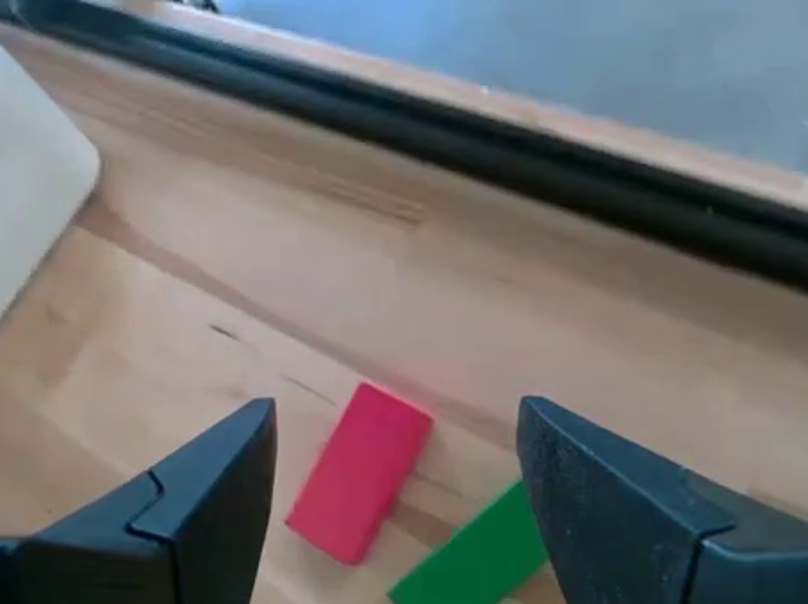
If you convert top-origin pixel y to y-up coordinates using y' = height - y, which has the larger y', the green block @ (493,553) or the red block @ (370,453)?
the red block
In a copy of this image mirrored left-to-right, is the red block @ (370,453) to the left or right of the green block @ (493,553)?
right
Which of the red block @ (370,453) or the green block @ (493,553) does not have the other one to its right, from the camera's view?
the green block
